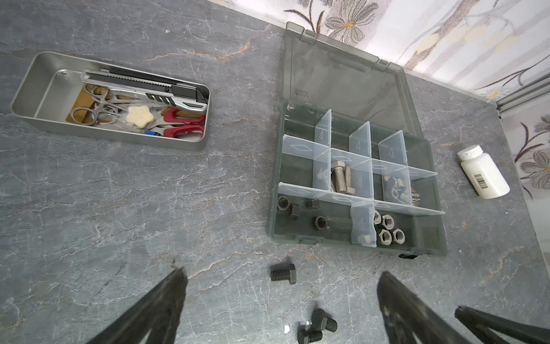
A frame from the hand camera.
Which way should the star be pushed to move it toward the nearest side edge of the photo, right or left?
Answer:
left
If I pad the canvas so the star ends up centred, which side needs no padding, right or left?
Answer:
right
